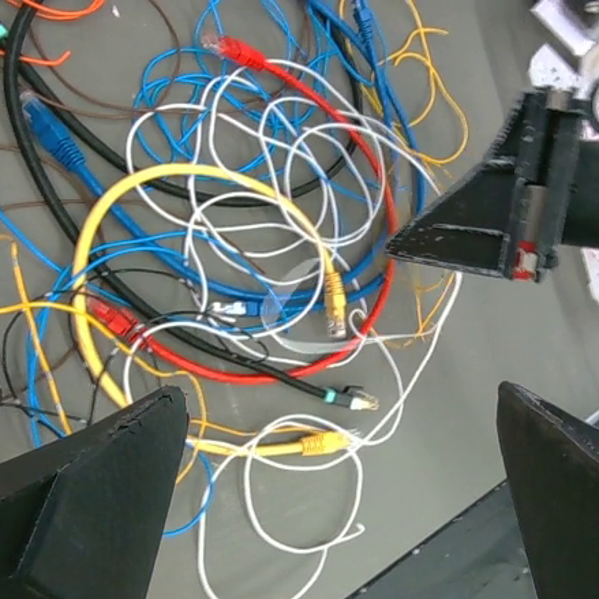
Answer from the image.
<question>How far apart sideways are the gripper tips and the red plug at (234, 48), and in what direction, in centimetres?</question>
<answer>Left 6.8 centimetres.</answer>
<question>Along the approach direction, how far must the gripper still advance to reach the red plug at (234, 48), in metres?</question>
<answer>Approx. 0.270 metres.</answer>
